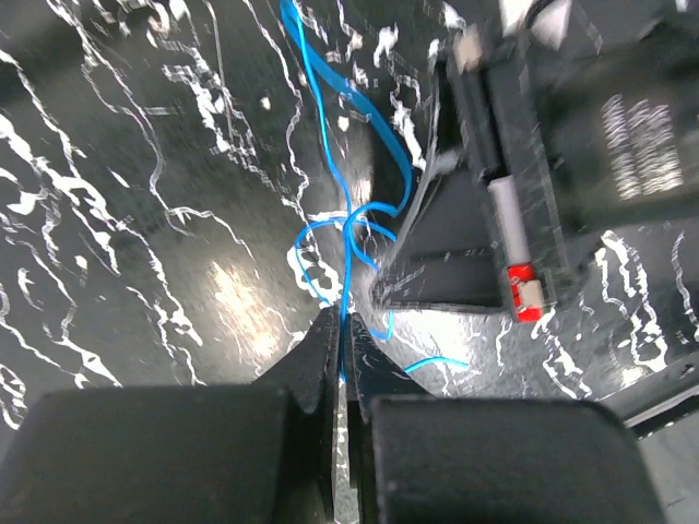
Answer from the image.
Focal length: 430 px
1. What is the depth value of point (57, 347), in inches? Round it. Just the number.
11
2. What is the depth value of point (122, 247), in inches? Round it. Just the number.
11
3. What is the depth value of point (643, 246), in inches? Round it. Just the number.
11
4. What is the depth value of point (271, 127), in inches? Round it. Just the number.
10
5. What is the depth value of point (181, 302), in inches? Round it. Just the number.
11
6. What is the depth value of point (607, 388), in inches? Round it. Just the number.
12
